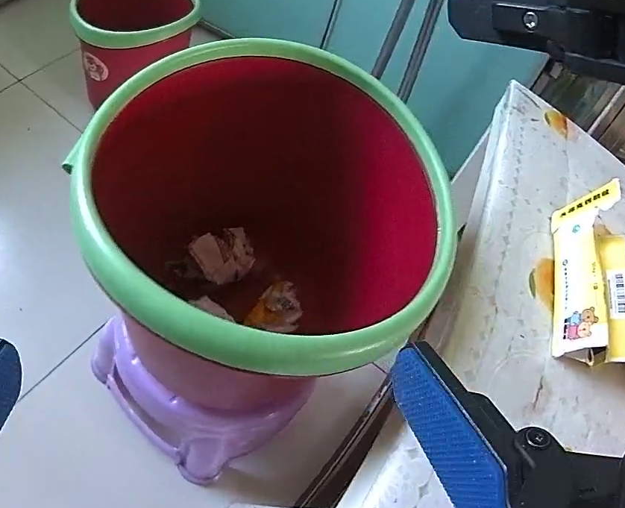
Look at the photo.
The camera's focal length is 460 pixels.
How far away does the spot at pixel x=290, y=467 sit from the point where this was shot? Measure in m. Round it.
0.64
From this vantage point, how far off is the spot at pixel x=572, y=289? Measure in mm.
314
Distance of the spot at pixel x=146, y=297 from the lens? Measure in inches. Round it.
8
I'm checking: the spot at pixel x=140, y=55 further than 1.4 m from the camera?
No.
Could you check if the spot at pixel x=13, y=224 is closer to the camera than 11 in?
No.
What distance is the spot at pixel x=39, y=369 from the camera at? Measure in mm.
574
